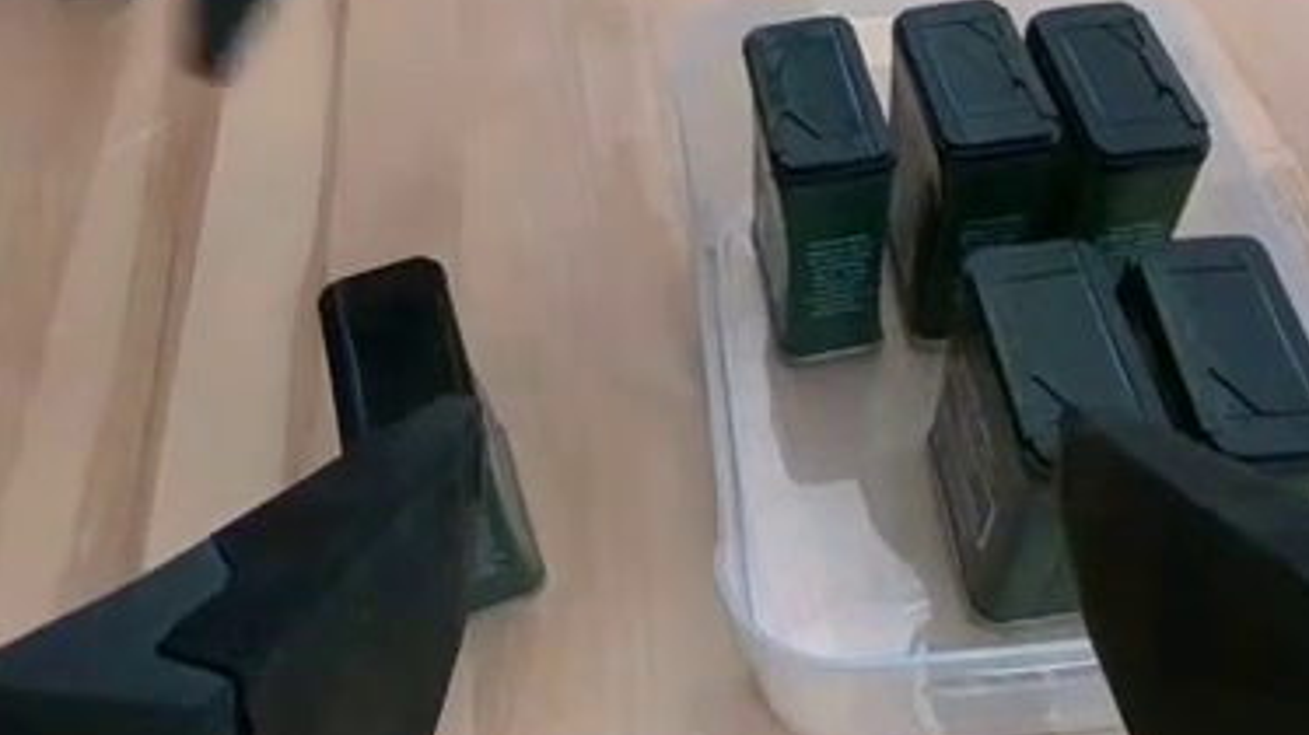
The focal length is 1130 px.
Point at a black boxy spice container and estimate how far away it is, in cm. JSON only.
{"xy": [824, 138], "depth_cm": 28.3}
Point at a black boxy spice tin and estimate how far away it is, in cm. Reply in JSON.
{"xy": [1244, 383], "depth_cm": 22.9}
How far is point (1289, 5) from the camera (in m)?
0.42
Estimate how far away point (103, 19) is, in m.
0.48
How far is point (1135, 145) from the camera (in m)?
0.27
